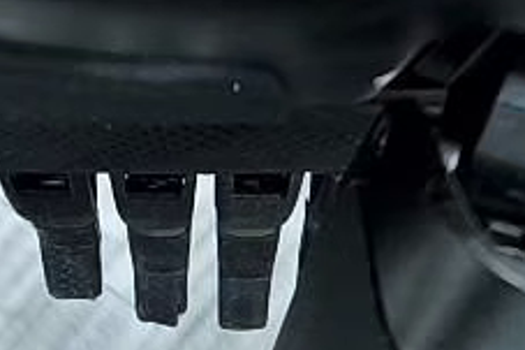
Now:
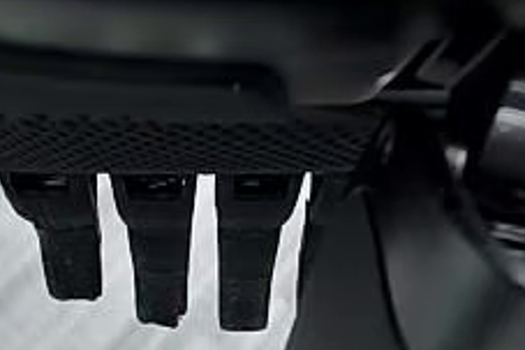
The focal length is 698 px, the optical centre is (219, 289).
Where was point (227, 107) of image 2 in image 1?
on the gripper
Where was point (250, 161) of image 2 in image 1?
on the gripper
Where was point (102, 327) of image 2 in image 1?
out of view
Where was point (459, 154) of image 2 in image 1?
on the gripper
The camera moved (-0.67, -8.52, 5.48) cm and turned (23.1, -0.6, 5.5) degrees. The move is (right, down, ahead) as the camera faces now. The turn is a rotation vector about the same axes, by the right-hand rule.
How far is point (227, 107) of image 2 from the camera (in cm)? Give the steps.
Same point in image 1: it moves with the camera, so can't triangulate
Depth by eye ≈ 6.4 cm
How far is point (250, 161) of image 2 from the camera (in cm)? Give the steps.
Same point in image 1: it moves with the camera, so can't triangulate
Depth by eye ≈ 8.2 cm
